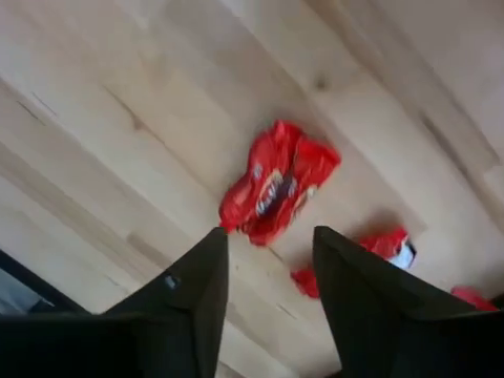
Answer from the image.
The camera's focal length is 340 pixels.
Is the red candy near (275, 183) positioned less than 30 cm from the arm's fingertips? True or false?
True
